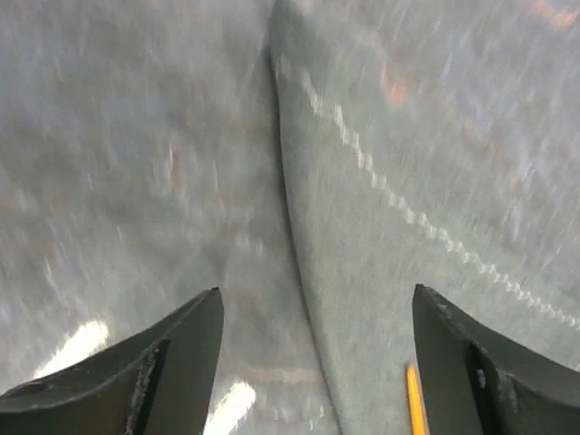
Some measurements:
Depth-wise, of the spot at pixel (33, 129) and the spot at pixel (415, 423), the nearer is the spot at pixel (33, 129).
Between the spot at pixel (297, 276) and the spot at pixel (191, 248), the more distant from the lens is the spot at pixel (297, 276).
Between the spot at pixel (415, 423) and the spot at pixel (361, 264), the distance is 13.1 centimeters.
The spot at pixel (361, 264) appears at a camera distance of 27.5 centimeters.
